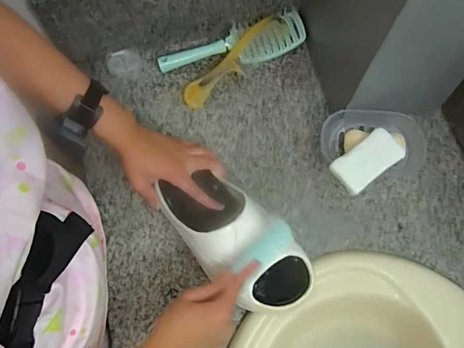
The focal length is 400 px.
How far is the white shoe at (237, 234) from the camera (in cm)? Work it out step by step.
Opposite edges: (194, 172), (288, 308)
Actual size parallel to the image plane ≈ 22.7 cm
Size in pixels = √((288 - 194)² + (308 - 172)²) = 165 px
Distance = focal length × actual size / size in pixels = 400 × 22.7 / 165 = 55.0 cm
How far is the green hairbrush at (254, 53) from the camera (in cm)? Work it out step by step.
Opposite edges: (159, 69), (304, 26)
Actual size parallel to the image plane ≈ 26.2 cm
Size in pixels = √((304 - 159)² + (69 - 26)²) = 151 px
Distance = focal length × actual size / size in pixels = 400 × 26.2 / 151 = 69.4 cm
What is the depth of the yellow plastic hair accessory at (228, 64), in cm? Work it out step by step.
Opposite edges: (183, 102), (274, 18)
Actual size parallel to the image plane ≈ 21.2 cm
Size in pixels = √((274 - 183)² + (102 - 18)²) = 124 px
Distance = focal length × actual size / size in pixels = 400 × 21.2 / 124 = 68.4 cm
